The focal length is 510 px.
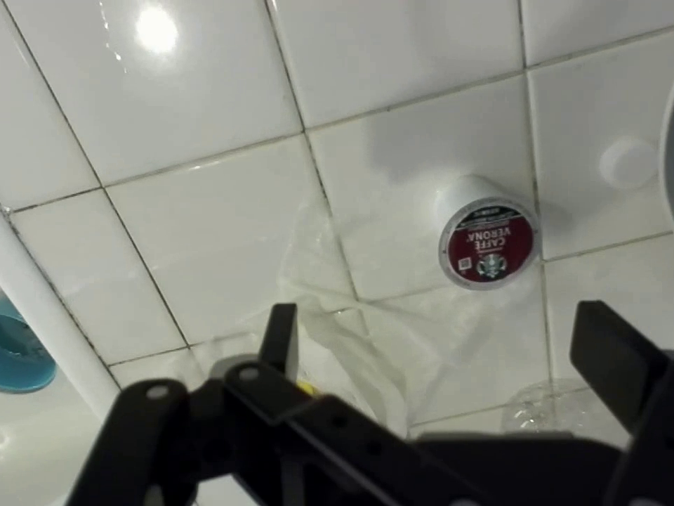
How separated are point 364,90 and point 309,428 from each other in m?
0.195

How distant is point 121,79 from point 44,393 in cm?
48.0

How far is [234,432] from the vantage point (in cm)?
11.4

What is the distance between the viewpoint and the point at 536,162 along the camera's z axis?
0.889ft

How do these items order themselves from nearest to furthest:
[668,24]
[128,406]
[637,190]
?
[128,406] → [668,24] → [637,190]

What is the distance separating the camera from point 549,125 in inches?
10.27

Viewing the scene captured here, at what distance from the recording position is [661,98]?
25.6 centimetres

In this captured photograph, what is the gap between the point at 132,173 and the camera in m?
0.268

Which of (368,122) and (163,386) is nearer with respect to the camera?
(163,386)

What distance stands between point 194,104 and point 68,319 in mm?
158

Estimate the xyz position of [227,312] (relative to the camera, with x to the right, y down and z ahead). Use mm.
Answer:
(-66, 36, 313)

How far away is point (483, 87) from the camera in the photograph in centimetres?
25.1

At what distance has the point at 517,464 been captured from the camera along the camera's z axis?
3.48 inches

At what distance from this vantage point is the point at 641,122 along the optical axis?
0.262 metres

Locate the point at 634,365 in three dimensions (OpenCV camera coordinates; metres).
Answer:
(0.073, 0.028, 0.126)

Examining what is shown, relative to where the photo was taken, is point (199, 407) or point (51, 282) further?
point (51, 282)

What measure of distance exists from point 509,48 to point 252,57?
121mm

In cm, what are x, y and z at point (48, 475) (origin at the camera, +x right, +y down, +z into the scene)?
(-35.1, 27.0, 62.6)

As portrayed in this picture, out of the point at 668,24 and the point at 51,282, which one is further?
the point at 51,282

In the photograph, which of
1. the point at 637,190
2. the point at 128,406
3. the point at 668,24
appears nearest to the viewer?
the point at 128,406

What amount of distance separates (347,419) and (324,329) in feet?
0.736

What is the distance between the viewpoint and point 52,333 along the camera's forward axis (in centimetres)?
31.6

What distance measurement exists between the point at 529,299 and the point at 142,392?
262 millimetres
